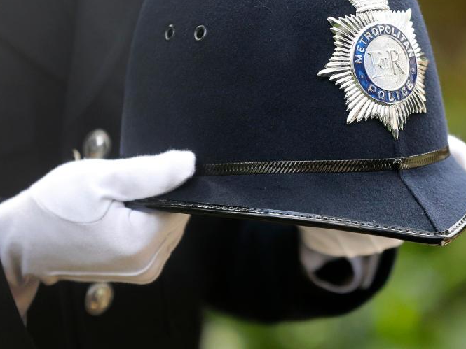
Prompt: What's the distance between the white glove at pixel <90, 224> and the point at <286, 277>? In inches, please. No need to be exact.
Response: Around 10 in, point to point.

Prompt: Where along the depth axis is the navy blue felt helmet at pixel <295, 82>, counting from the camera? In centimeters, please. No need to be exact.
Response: Approximately 76 cm.

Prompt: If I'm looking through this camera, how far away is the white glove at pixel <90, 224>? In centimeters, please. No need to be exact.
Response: The white glove at pixel <90, 224> sits about 77 cm away.

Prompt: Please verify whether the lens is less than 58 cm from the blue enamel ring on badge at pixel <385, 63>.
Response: nope

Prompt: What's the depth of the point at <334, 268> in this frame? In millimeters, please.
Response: Depth: 974 mm.

